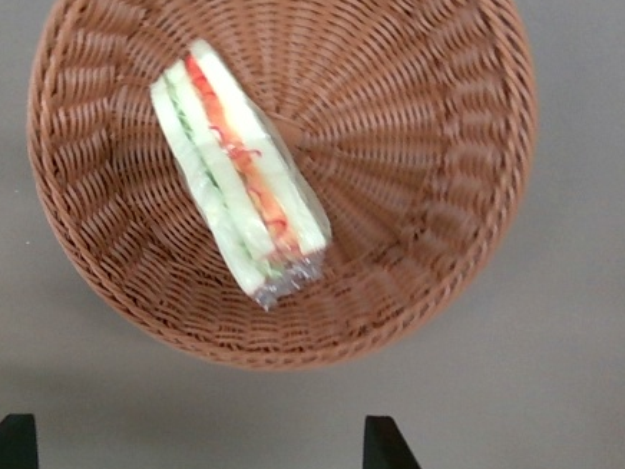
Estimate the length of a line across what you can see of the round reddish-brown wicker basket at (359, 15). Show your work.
Physical span ≈ 29.0 cm
Edge pixels: (29, 131), (535, 131)
Span in the image = 535 - 29 = 506 px
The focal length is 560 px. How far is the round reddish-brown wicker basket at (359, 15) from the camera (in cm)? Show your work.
Distance from the camera = focal length × physical span / span in the image = 560 × 29.0 / 506 = 32.1 cm
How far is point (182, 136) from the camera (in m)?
0.310
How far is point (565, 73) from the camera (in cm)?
35.9
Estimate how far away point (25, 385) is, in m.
0.444
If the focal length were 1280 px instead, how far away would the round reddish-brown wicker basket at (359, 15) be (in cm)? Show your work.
Distance from the camera = focal length × physical span / span in the image = 1280 × 29.0 / 506 = 73.4 cm
